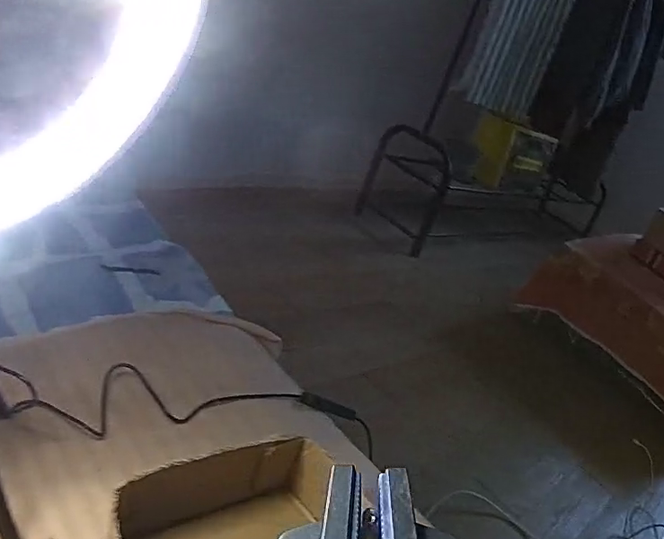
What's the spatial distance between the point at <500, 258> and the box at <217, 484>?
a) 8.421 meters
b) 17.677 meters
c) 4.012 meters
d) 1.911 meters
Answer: d
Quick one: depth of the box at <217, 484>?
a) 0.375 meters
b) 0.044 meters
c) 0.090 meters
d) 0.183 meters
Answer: a
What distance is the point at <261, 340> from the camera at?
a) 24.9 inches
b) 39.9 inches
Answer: a
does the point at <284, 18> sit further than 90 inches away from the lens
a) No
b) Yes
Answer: a
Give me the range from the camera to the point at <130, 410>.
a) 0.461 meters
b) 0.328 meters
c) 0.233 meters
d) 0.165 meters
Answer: a
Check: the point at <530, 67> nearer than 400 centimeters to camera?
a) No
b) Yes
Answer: b
